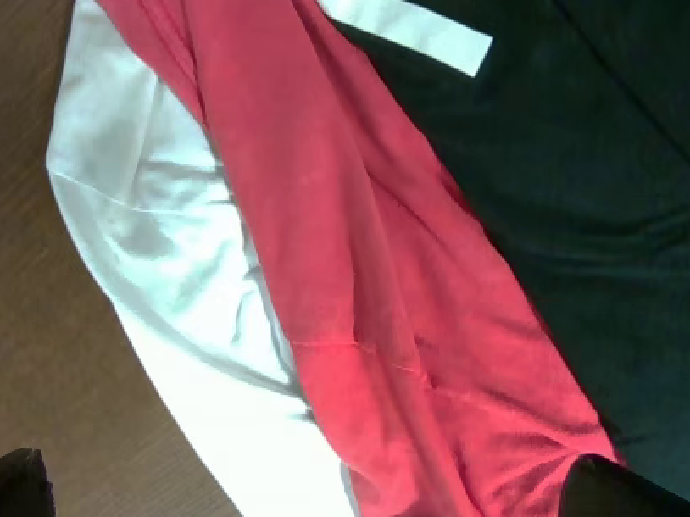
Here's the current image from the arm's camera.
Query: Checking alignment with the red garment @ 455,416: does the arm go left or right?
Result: Right.
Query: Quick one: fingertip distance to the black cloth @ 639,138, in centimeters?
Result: 18.1cm away.
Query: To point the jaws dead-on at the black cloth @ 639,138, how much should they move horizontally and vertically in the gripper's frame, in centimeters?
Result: Move the gripper 12.1cm right and 3.6cm up.
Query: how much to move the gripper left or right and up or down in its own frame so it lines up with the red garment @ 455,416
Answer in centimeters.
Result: The gripper should go 6.1cm right and 7.4cm down.
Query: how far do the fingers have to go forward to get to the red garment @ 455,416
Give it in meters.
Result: 0.111m more.
